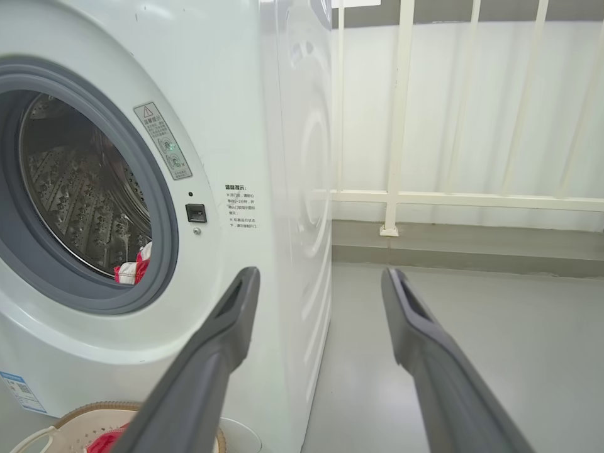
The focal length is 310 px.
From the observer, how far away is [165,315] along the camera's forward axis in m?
0.43

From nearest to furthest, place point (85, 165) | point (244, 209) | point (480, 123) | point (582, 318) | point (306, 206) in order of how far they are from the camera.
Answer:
point (244, 209)
point (306, 206)
point (85, 165)
point (582, 318)
point (480, 123)

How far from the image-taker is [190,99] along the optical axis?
281 mm

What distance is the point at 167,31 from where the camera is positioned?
262 millimetres

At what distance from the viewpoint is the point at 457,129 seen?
1.05 metres

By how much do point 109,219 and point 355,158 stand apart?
31.97 inches

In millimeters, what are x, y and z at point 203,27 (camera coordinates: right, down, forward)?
(-82, -166, 254)

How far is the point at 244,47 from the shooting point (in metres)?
0.25

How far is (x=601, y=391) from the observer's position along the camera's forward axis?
0.60 m

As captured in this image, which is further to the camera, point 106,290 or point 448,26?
point 448,26

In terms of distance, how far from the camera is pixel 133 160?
0.34m

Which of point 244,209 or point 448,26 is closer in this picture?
point 244,209

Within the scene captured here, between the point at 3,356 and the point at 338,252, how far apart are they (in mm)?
894

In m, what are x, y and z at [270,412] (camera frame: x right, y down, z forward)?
(-0.044, 0.259, 0.431)

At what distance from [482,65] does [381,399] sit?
104.1 cm

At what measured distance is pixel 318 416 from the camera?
0.60 meters

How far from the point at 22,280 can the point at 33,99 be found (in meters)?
0.27

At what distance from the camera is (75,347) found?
481 mm

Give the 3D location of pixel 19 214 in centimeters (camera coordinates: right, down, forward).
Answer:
(-43.5, -1.8, 47.2)

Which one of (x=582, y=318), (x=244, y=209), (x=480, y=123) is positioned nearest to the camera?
(x=244, y=209)

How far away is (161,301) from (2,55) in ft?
1.08

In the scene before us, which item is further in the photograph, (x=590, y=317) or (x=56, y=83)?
(x=590, y=317)

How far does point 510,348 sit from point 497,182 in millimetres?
637
